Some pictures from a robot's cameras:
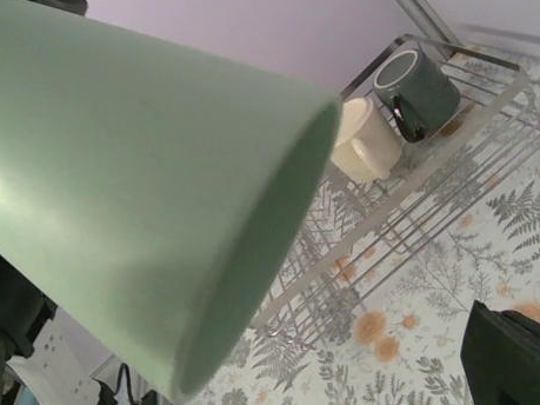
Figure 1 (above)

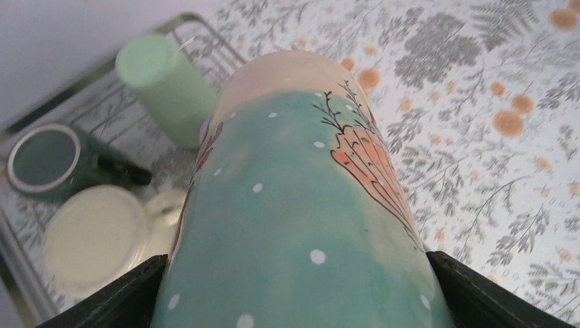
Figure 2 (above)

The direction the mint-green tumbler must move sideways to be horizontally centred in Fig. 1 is right.
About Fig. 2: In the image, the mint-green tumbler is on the left.
